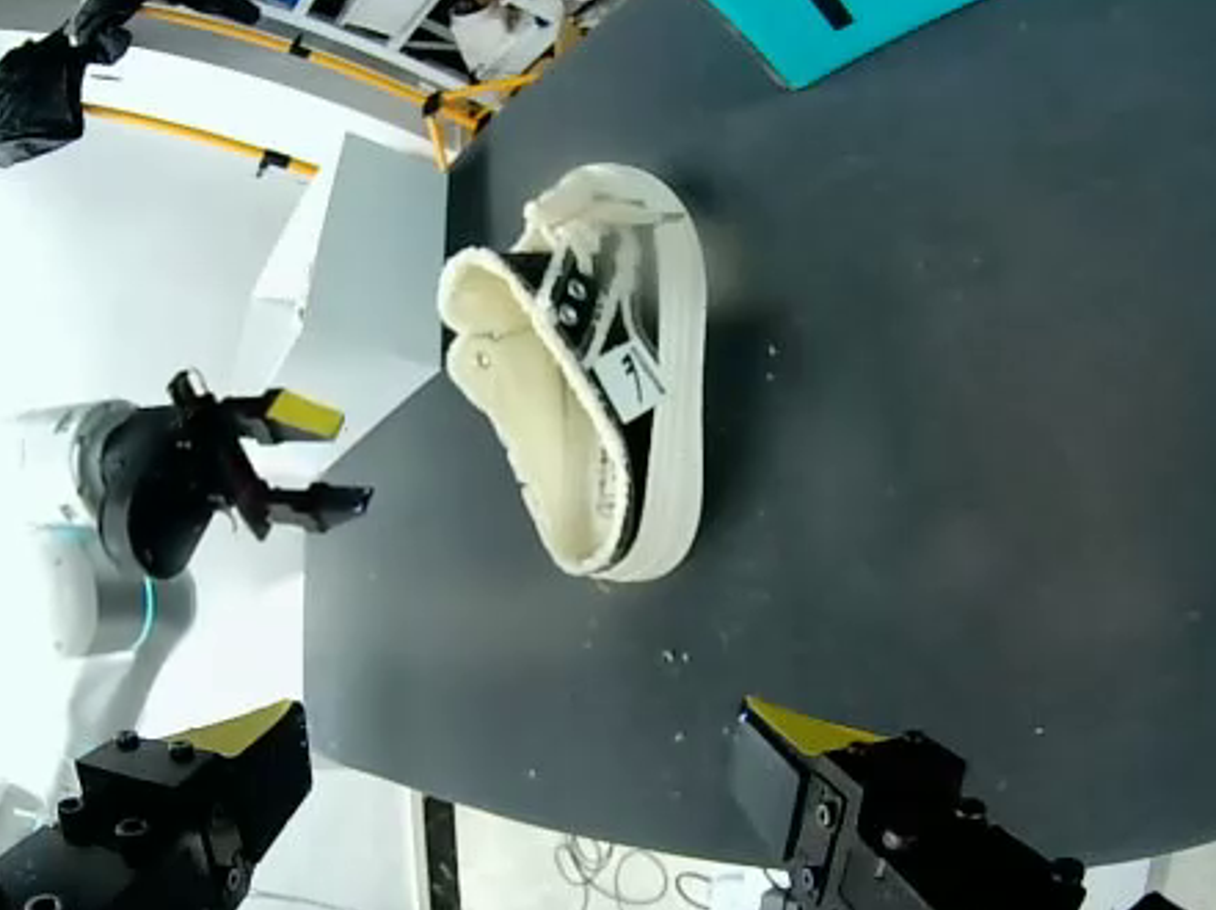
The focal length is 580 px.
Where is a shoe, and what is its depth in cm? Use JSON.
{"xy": [580, 324], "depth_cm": 26.5}
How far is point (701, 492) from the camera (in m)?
0.29
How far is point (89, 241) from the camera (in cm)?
131.6
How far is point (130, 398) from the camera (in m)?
1.37
